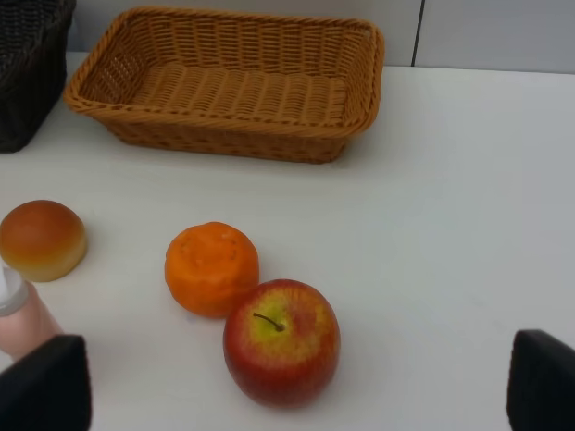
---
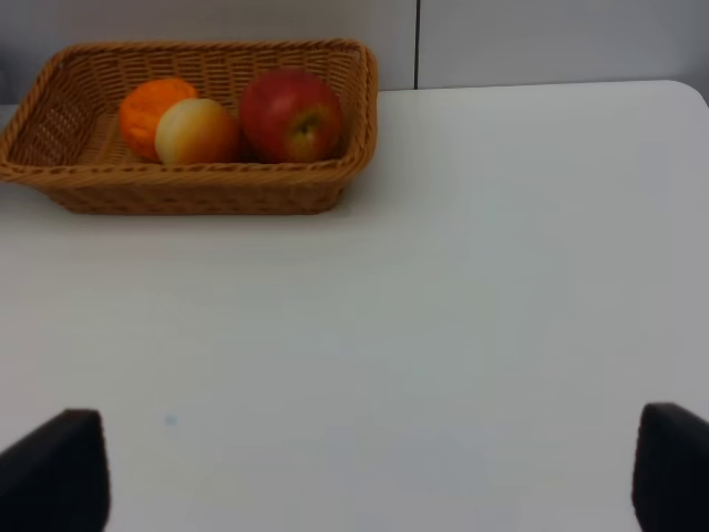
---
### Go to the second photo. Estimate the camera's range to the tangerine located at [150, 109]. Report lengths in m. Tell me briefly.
Depth: 0.539m.

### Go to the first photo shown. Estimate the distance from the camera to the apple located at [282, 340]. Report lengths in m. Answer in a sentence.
The apple located at [282, 340] sits about 0.343m away.

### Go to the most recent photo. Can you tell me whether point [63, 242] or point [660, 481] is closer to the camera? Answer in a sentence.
It's point [660, 481].

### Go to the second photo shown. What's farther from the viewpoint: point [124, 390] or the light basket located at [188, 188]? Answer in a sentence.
The light basket located at [188, 188] sits farther back.

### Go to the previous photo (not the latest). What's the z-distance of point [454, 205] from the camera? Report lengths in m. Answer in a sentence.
That's 0.511m.

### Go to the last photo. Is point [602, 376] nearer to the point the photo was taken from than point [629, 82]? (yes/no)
yes

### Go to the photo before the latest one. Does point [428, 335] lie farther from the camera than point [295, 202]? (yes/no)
no

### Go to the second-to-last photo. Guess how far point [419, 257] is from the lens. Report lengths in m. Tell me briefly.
Estimated at 0.471m.

